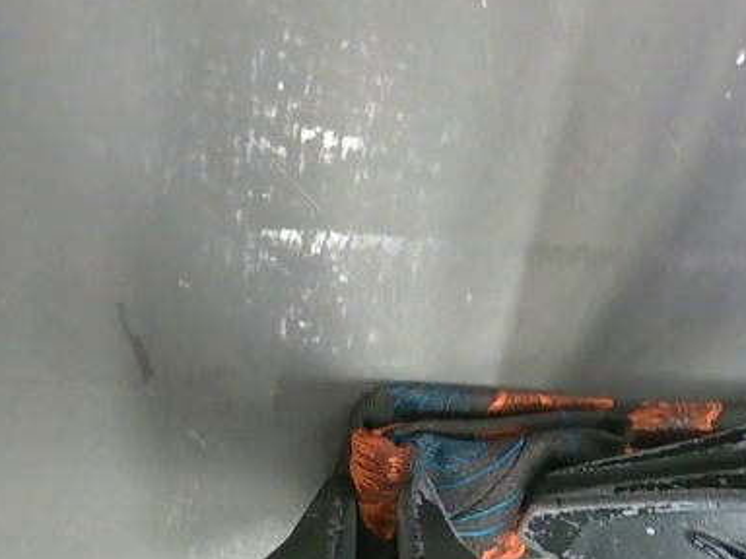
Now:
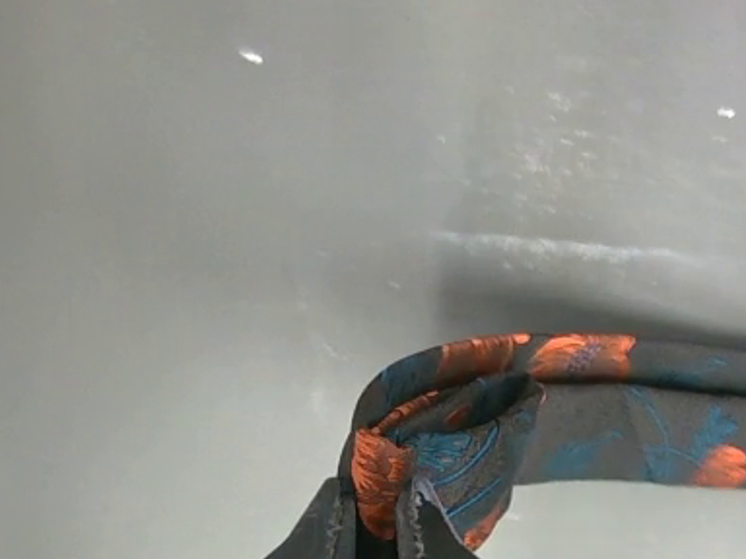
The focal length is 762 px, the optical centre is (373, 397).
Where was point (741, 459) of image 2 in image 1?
hidden
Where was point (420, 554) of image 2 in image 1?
on the gripper
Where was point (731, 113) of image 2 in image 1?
[745, 59]
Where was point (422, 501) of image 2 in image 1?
on the gripper
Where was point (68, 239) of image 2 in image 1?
out of view
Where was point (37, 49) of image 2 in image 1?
out of view
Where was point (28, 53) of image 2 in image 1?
out of view
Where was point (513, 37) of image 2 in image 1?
out of view
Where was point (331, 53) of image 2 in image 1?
out of view
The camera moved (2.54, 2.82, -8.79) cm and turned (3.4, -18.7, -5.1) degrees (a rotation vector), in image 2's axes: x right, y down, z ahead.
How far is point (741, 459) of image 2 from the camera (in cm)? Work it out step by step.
In image 1: hidden, so can't triangulate
Depth ≈ 24.3 cm
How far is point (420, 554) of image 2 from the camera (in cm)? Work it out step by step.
In image 1: it moves with the camera, so can't triangulate
Depth ≈ 10.2 cm
